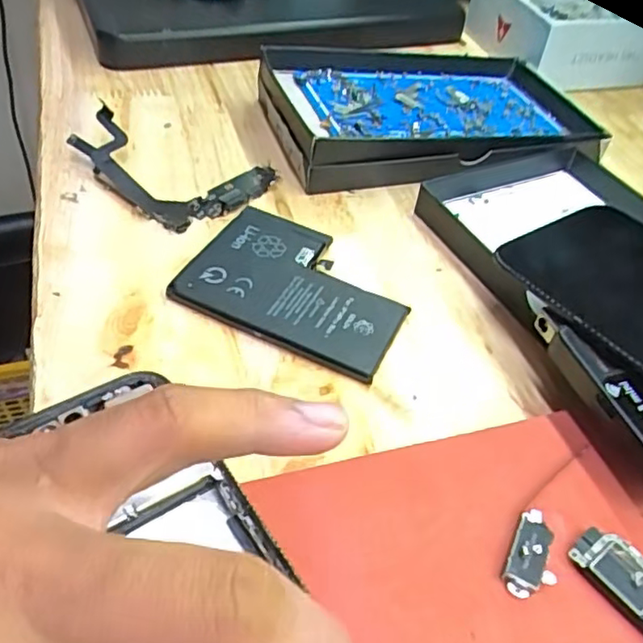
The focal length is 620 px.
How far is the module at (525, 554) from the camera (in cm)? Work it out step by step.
Edges: (524, 511), (530, 596)
True size ≈ 2.5 cm
Apparent size = √((530 − 524)² + (596 − 511)²) = 85 px
Depth = focal length × true size / apparent size = 620 × 2.5 / 85 = 18.2 cm
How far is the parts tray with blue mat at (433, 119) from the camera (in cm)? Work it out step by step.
Edges: (273, 132), (609, 132)
True size ≈ 17.9 cm
Apparent size = 609 − 273 = 336 px
Depth = focal length × true size / apparent size = 620 × 17.9 / 336 = 33.0 cm
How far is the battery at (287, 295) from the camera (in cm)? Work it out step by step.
Edges: (202, 249), (397, 332)
True size ≈ 8.7 cm
Apparent size = √((397 − 202)² + (332 − 249)²) = 212 px
Depth = focal length × true size / apparent size = 620 × 8.7 / 212 = 25.4 cm
